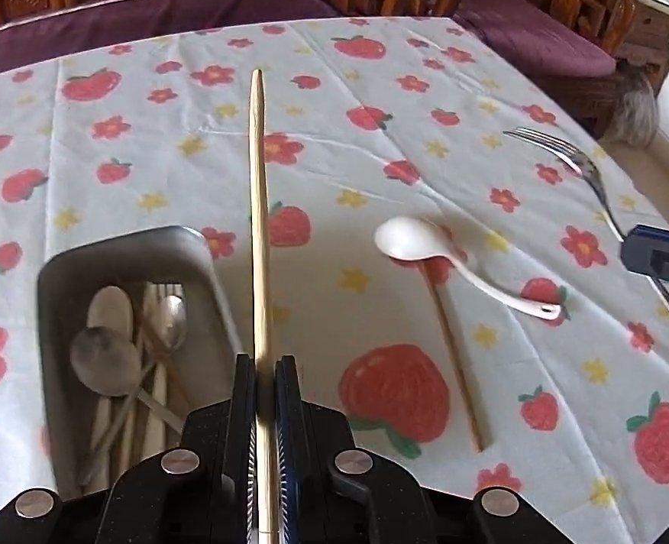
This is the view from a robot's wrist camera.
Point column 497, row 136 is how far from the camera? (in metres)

The camera is 0.534 metres from point column 497, row 136.

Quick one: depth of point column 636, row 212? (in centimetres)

Approximately 49.0 centimetres.

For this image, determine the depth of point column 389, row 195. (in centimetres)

Depth: 43.9 centimetres.

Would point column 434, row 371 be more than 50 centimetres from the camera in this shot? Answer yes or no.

no

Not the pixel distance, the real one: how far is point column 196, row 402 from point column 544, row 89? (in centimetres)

110.5 centimetres or so.

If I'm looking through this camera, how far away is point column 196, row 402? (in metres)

Approximately 0.291 metres.

